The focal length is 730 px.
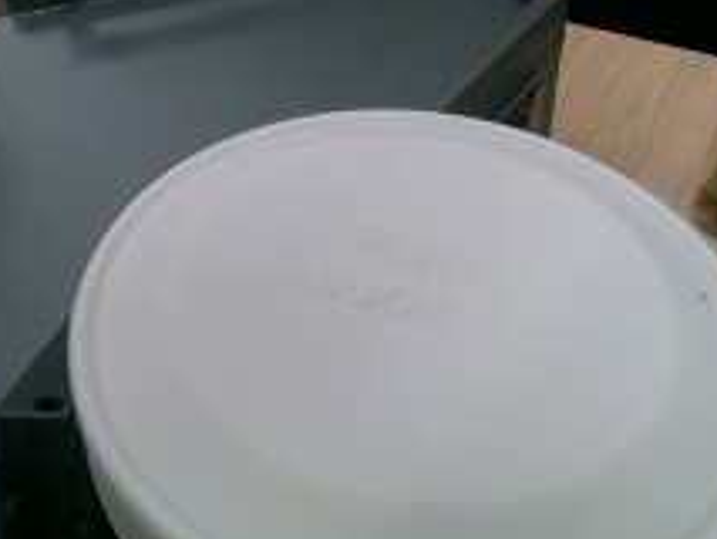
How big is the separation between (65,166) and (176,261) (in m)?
0.254

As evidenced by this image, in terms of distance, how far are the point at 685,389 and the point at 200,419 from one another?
0.045 meters

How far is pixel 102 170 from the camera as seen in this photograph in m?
0.300

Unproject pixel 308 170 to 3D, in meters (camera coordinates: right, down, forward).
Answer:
(-0.006, -0.012, 0.088)

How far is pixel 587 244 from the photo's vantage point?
83 mm

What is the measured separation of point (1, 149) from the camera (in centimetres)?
31.6

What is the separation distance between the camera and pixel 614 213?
0.283 ft

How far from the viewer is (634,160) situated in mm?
453

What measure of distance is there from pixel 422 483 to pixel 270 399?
15 millimetres

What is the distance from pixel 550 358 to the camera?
7.2 cm

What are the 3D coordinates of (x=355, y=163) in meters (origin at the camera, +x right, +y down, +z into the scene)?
(-0.001, -0.013, 0.090)

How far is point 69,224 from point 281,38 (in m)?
0.149

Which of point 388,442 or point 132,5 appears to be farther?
point 132,5

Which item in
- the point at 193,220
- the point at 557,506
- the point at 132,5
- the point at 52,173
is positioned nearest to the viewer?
the point at 557,506

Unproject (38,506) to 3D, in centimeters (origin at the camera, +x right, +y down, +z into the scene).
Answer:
(-3.6, 2.7, 7.8)

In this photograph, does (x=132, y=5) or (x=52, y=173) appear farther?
(x=132, y=5)

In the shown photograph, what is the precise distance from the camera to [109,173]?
0.978 ft

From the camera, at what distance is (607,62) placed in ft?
1.745

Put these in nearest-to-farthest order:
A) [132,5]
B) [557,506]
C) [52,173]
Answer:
[557,506], [52,173], [132,5]

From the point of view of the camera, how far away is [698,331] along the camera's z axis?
76 mm
